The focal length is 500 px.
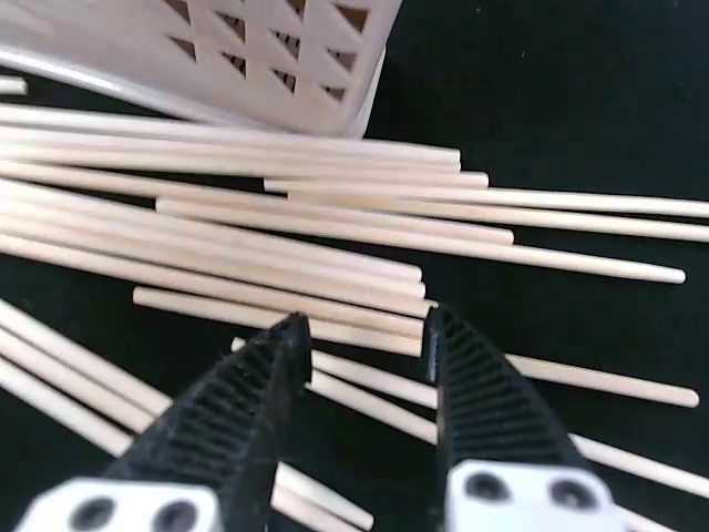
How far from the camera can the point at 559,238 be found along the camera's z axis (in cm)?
18.9

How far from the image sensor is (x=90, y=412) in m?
0.146

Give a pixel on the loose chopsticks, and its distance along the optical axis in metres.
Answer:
(278,207), 0.174 metres

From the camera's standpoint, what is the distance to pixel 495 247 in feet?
0.596

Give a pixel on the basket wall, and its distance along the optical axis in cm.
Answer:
(223, 45), 15.1 cm

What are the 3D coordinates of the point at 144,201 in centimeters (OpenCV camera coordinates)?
(-6.9, -2.0, 17.1)

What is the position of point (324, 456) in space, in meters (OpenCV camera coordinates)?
(-0.007, 0.060, 0.152)

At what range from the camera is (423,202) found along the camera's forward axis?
0.603 ft

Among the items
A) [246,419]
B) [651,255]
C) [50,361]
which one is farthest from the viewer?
[651,255]

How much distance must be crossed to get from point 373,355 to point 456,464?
0.082 metres

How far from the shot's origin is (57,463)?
0.140 metres

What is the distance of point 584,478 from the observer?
77mm

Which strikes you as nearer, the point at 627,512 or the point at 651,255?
the point at 627,512

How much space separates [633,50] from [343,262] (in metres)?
0.170

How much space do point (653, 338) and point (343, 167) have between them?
0.416 feet

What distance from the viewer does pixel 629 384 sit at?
0.173 m

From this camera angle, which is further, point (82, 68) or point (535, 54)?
point (535, 54)

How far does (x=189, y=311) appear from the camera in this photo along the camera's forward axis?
0.160 meters

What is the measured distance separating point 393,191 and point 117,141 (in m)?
0.097
